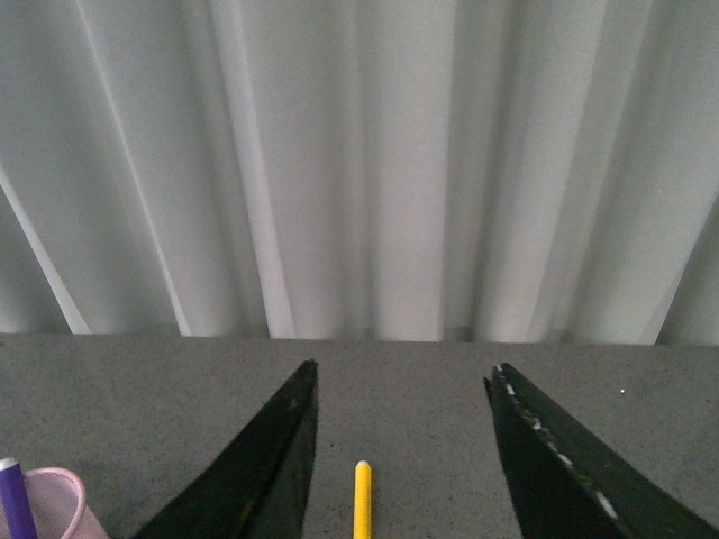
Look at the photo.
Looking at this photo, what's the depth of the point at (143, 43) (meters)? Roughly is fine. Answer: 0.44 m
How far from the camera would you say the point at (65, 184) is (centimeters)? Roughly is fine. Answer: 54 cm
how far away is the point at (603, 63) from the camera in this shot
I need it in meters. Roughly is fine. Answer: 0.44 m
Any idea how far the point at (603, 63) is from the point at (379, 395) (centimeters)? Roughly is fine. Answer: 43 cm
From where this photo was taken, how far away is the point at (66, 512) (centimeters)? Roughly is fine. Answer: 37 cm
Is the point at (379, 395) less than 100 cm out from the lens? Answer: yes
